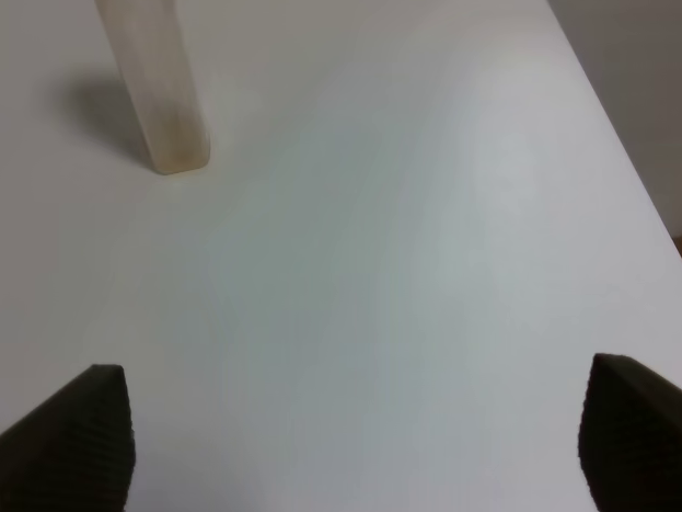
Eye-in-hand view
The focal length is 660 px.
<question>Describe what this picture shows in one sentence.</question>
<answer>A pale, smooth tabletop is seen from above, with a light beige rectangular block at the upper left and dark gripper fingers at the two lower corners.</answer>
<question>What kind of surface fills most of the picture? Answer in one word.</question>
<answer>Tabletop</answer>
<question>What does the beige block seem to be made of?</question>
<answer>It seems to be made of wood.</answer>
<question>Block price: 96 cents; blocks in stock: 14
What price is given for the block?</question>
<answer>The price given for the block is 96 cents.</answer>
<question>How far away from the viewer does the point seen at x=153, y=79 sit?</question>
<answer>Around 14.6 in</answer>
<question>Let me check the distance from the spot at x=350, y=33 to the point seen at x=153, y=79.</question>
<answer>Around 8.2 in</answer>
